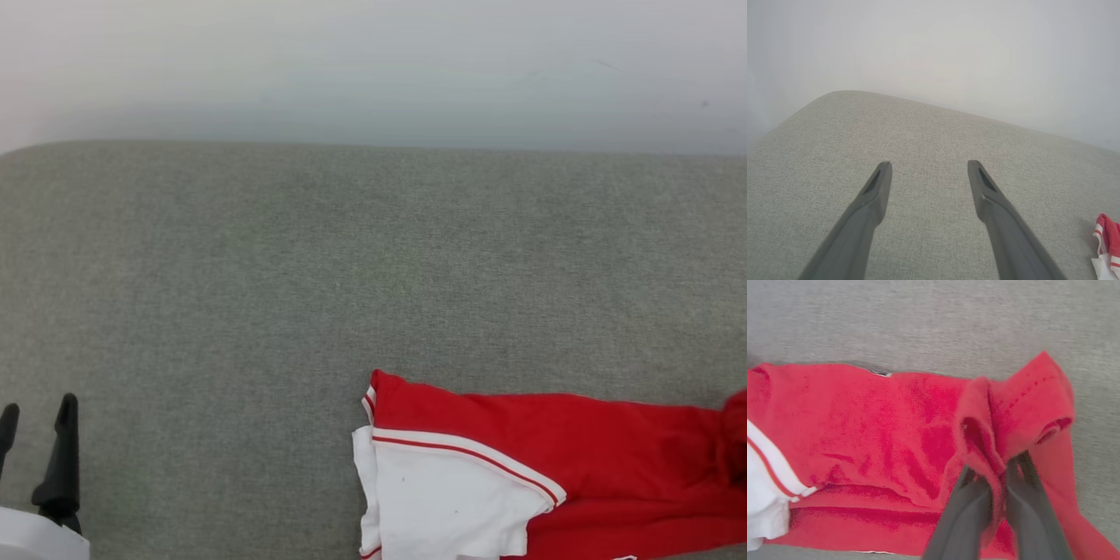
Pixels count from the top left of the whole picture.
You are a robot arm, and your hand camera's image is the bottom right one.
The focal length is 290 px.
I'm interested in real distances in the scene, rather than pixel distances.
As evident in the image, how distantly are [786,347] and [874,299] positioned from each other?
86 mm

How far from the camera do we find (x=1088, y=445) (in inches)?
6.44

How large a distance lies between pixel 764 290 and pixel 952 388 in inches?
8.10

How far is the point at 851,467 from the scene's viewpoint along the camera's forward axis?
0.680 ft

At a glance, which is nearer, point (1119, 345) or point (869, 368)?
point (1119, 345)

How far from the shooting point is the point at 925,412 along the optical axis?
19.1 centimetres

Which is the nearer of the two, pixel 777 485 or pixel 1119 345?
pixel 1119 345

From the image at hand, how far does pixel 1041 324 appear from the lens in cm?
17.5

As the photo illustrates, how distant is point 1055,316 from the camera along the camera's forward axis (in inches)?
6.76

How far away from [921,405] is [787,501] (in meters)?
0.122

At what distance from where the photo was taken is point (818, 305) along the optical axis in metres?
0.249

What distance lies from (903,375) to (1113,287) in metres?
0.147

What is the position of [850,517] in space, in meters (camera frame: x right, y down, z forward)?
(-0.056, 0.067, 0.224)

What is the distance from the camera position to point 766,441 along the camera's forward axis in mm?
233

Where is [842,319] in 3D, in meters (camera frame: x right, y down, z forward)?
(-0.069, -0.078, 0.238)

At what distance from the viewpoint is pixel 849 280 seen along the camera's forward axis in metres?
0.238
